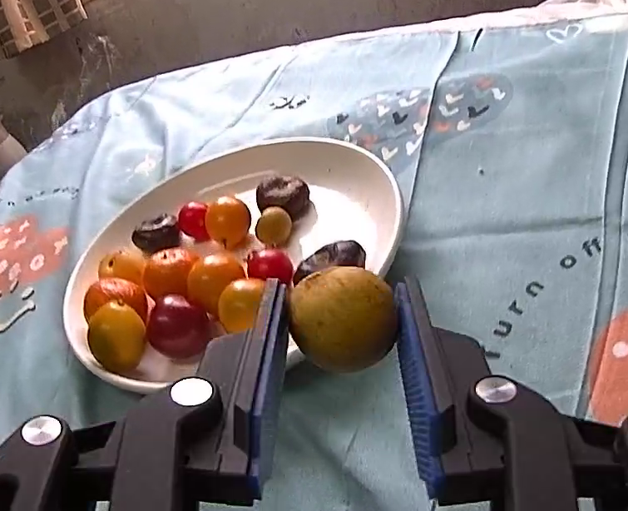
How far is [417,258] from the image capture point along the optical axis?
324 millimetres

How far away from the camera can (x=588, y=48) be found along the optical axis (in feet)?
1.364

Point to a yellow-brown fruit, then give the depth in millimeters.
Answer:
(343, 319), 110 millimeters

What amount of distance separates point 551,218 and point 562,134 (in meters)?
0.090

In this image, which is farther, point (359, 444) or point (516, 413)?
point (359, 444)

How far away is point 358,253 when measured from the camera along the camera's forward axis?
306mm

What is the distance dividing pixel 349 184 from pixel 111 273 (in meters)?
0.192

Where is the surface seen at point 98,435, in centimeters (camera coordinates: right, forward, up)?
(-3.6, 7.8, -3.1)

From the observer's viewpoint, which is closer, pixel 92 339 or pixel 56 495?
pixel 56 495

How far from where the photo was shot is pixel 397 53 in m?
0.562

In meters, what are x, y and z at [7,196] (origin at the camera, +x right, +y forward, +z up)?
(-0.393, 0.570, 0.058)

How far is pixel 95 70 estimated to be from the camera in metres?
1.180

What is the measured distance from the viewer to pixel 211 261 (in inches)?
12.81

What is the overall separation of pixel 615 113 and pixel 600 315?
7.53 inches

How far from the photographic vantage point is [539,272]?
27.2 cm

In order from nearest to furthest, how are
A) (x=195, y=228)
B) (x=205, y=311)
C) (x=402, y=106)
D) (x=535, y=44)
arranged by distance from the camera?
(x=205, y=311) → (x=195, y=228) → (x=402, y=106) → (x=535, y=44)

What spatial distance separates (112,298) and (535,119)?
0.339m

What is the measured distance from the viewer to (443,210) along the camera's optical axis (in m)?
0.343
